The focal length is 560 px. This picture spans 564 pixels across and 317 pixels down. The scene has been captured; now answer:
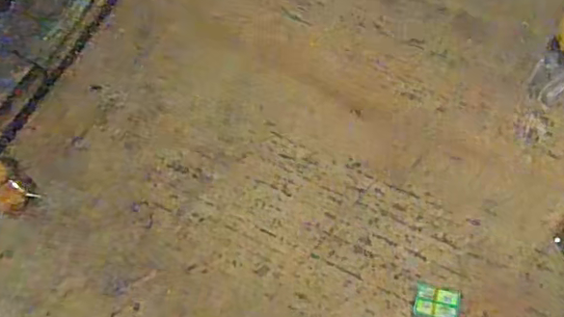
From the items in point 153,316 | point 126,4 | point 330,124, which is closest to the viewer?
point 153,316

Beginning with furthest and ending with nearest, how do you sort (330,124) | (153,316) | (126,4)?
1. (126,4)
2. (330,124)
3. (153,316)

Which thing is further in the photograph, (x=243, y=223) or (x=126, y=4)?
(x=126, y=4)

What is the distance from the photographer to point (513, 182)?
769mm

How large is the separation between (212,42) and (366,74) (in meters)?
0.253

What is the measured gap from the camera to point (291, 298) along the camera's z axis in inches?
29.13

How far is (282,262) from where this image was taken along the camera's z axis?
0.759 meters

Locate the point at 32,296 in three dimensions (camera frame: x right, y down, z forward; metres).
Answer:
(-0.319, 0.174, 0.759)

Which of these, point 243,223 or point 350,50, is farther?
point 350,50

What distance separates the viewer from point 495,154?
0.786 m

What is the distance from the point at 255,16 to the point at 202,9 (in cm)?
9.1

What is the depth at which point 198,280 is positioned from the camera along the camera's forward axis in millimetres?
760

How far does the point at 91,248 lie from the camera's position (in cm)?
78.5

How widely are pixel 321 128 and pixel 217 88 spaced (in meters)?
0.173

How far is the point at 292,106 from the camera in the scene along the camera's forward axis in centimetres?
83.9

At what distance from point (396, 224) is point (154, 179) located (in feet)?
1.140

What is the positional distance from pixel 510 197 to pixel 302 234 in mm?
292

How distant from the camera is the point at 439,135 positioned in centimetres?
80.6

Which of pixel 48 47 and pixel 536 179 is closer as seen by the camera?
pixel 536 179

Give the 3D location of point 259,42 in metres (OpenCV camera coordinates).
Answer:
(-0.035, -0.187, 0.884)

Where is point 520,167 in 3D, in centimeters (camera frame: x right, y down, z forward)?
(33.8, 1.2, 77.6)

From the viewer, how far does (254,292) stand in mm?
749

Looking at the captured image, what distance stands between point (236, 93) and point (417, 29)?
0.309 meters
